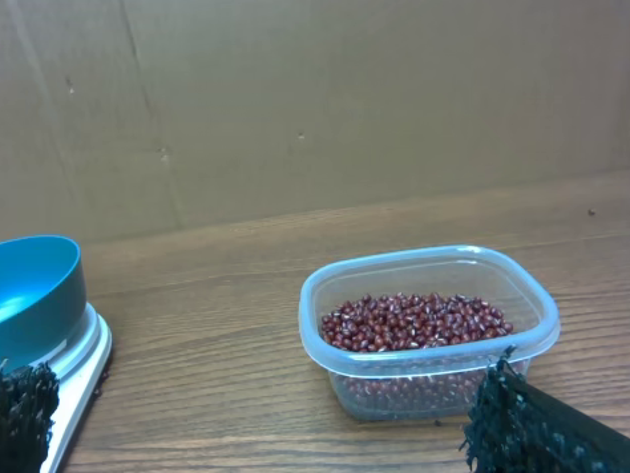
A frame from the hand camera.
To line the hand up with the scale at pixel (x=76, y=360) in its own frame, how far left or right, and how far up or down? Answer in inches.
6.2 in left, then 6.7 in down
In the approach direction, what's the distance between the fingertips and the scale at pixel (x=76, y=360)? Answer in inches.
About 8.0 in
